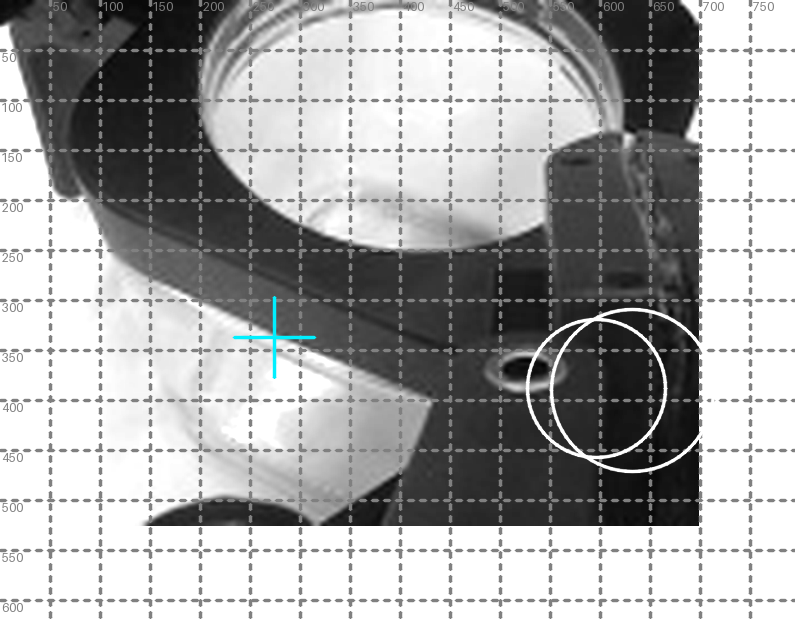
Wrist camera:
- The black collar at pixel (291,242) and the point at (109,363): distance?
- 3.7 inches.
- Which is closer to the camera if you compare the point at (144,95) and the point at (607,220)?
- The point at (607,220).
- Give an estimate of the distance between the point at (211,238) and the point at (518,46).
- 2.6 inches.
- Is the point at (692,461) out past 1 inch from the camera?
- Yes.
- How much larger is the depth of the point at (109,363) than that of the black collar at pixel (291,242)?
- 3.3 inches.
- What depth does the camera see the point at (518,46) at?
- 6.2 inches.
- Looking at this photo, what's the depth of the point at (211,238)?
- 4.7 inches.
